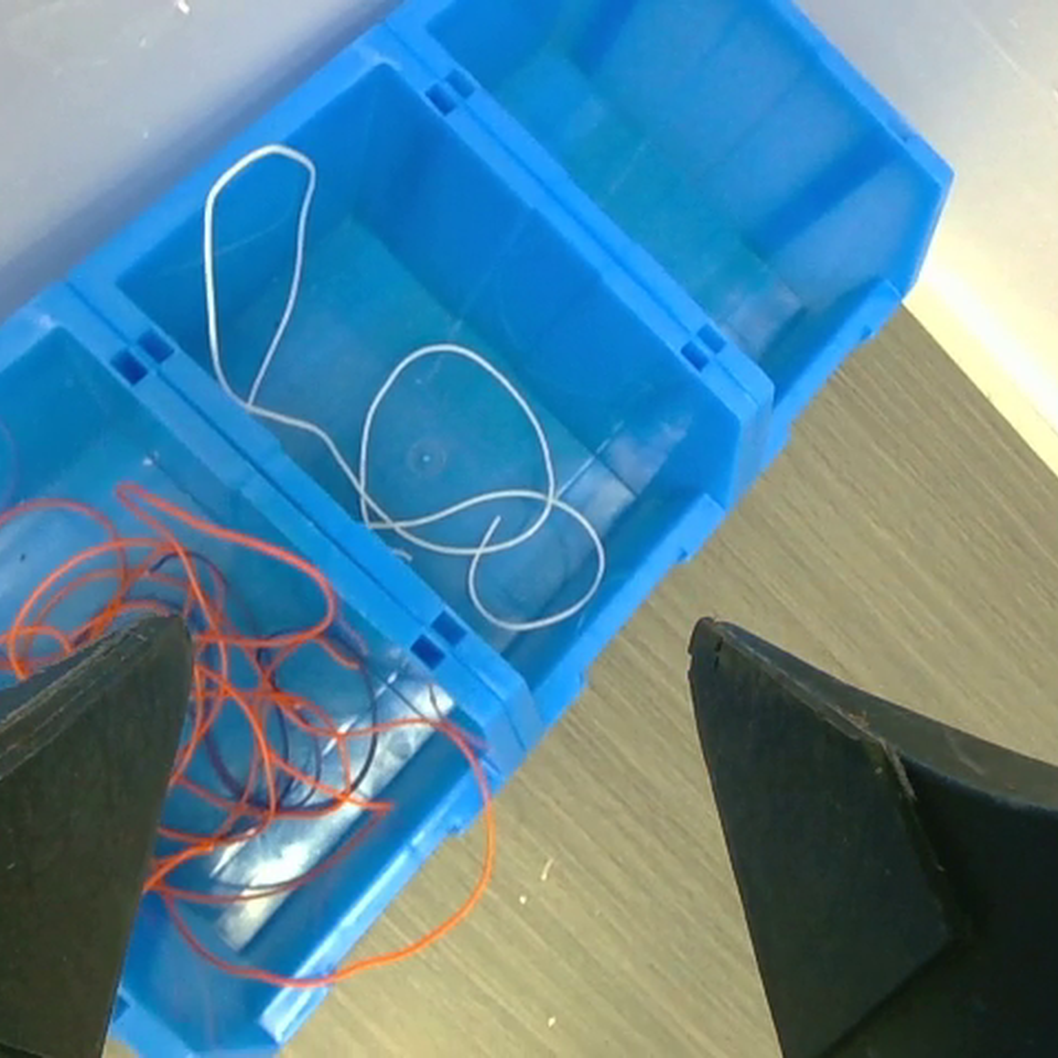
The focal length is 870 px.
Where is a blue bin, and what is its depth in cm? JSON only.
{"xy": [439, 243], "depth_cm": 38.5}
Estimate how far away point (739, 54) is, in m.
0.39
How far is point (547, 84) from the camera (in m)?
0.45
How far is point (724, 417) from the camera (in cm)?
33.3
